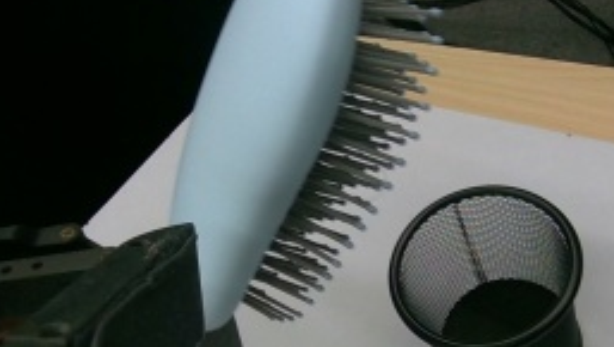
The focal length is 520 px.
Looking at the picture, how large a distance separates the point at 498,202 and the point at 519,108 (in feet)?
0.706

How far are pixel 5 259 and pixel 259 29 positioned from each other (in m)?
0.149

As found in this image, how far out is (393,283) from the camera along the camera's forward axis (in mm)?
245

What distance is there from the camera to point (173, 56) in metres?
1.404

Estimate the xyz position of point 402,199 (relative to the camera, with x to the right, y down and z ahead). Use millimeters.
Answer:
(76, 21, 404)

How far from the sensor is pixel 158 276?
2.95 inches

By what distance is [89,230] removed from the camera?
1.818 ft

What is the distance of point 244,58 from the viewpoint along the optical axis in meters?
0.118

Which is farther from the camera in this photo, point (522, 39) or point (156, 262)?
point (522, 39)

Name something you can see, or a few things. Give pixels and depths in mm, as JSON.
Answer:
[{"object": "cup", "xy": [493, 288], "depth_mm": 314}, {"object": "bristles", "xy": [350, 168], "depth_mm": 141}]

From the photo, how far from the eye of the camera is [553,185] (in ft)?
1.152

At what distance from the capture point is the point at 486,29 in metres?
1.515

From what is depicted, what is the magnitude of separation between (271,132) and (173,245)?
0.120ft

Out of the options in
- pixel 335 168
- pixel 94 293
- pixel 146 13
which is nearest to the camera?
pixel 94 293

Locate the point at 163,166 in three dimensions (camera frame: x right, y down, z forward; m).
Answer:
(-0.148, -0.006, 0.573)

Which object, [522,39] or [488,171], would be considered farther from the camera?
[522,39]

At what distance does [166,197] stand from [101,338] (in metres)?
0.486

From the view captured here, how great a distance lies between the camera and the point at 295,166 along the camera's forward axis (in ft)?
0.369
